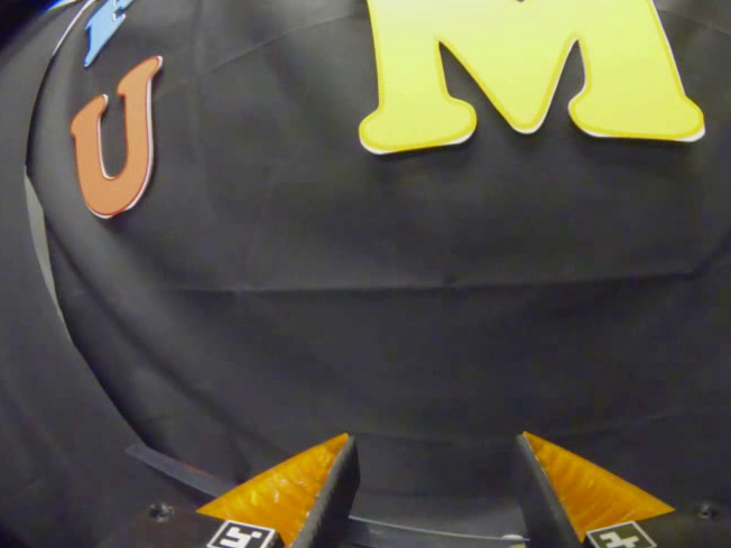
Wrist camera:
> Depth estimate for the spot at pixel (505, 257), please.
34.2 cm
> depth from camera for the spot at pixel (564, 189)
30.0 cm
> closer one? the spot at pixel (626, 393) / the spot at pixel (694, 289)
The spot at pixel (694, 289)
> How far is the spot at pixel (410, 136) from where the picture was taken?
32.6 cm
> Does the spot at pixel (723, 430) fall at a range of less than 15 cm from the camera?
No
> Can you tell if the spot at pixel (613, 254) is more than 21 cm away from the camera?
Yes
> I want to know how far the spot at pixel (505, 257) is from the spot at pixel (626, 393).
27.4 cm
